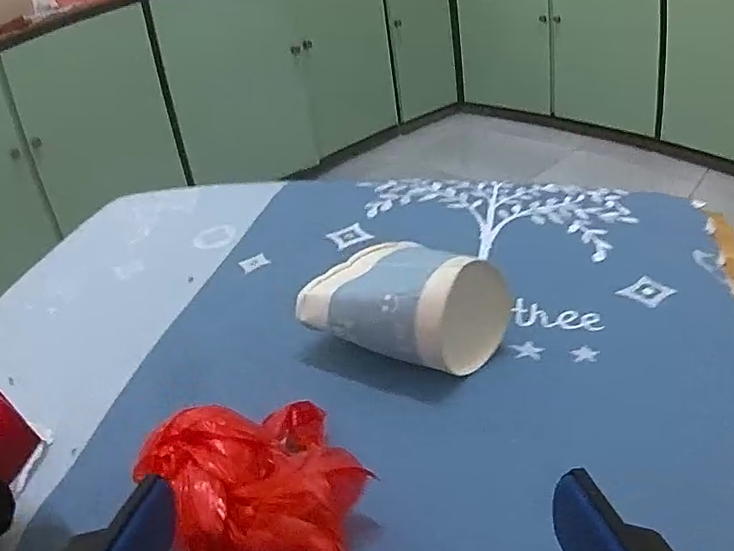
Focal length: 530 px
(1) To get the white paper cup onto the red plastic bag at <261, 496>, is the required image direction down or up?
A. down B. up
Solution: A.
(2) When the red plastic bag at <261, 496> is moved to the white paper cup, does it go right or left in the photo?
A. left B. right
Solution: B.
(3) Robot gripper fingers open to 4 in: is the white paper cup too wide to fit between them?
A. Yes B. No
Solution: B.
